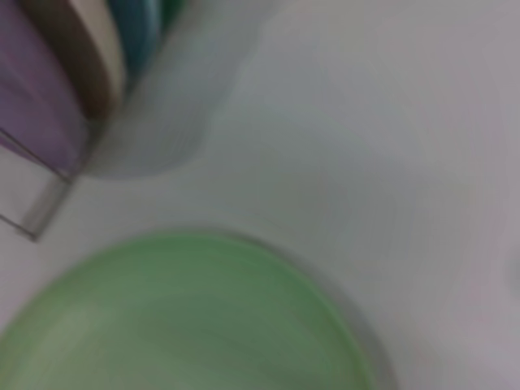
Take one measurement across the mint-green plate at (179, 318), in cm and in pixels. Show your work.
Actual size: about 16.2 cm
Opposite edges: (23, 311), (335, 311)
Size in the image = 335 - 23 = 312 px
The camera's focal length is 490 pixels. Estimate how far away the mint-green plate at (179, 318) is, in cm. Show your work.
Distance from the camera = focal length * actual size / size in the image = 490 * 16.2 / 312 = 25.4 cm
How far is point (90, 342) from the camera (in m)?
0.245
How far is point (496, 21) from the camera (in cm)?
28.1
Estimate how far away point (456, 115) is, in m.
0.261
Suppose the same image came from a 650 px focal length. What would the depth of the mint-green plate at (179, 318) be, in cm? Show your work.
Distance from the camera = focal length * actual size / size in the image = 650 * 16.2 / 312 = 33.8 cm
